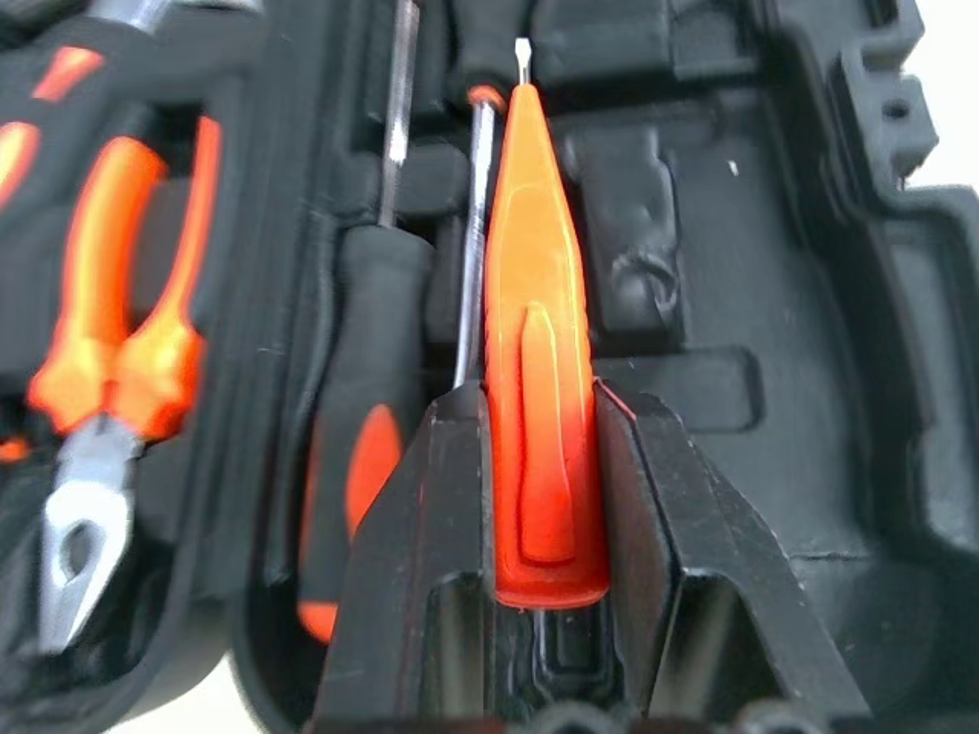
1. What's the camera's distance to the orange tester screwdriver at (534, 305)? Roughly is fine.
Around 4in.
